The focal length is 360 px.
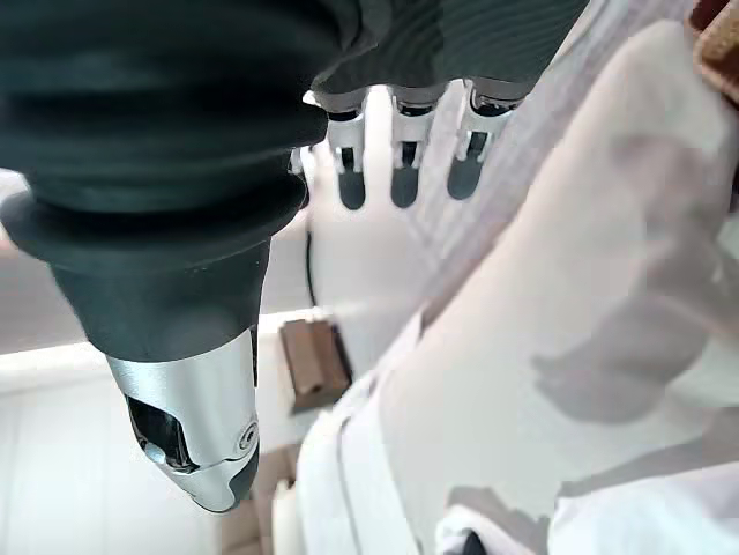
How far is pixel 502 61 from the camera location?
0.078 metres

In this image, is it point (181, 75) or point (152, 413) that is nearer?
point (181, 75)

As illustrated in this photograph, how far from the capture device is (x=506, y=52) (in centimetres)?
7.5

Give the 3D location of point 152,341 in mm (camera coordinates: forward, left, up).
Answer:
(74, 41, -9)

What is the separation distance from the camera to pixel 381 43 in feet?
0.231

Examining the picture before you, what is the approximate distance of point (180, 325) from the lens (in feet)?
0.238

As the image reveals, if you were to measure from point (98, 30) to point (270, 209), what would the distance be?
0.030 metres

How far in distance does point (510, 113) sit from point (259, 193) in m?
0.113

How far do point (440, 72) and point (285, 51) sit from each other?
0.049 metres

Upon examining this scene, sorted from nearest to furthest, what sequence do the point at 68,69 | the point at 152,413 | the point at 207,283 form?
the point at 68,69
the point at 207,283
the point at 152,413

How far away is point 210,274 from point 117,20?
0.038 meters

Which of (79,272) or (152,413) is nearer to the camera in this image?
(79,272)

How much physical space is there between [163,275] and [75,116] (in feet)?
0.090

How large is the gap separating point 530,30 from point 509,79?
1.5 centimetres

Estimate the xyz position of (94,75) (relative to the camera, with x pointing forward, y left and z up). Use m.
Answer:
(0.040, 0.029, 0.024)

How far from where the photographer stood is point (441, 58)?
0.077 m

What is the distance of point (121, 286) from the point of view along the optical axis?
0.209ft

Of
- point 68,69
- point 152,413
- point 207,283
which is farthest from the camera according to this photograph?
point 152,413

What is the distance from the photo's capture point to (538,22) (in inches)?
2.69

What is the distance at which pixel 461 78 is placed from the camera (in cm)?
8.7

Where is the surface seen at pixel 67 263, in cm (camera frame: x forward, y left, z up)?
(5.3, 4.2, 0.5)

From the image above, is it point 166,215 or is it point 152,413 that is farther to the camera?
point 152,413

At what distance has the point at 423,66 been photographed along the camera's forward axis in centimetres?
8.0
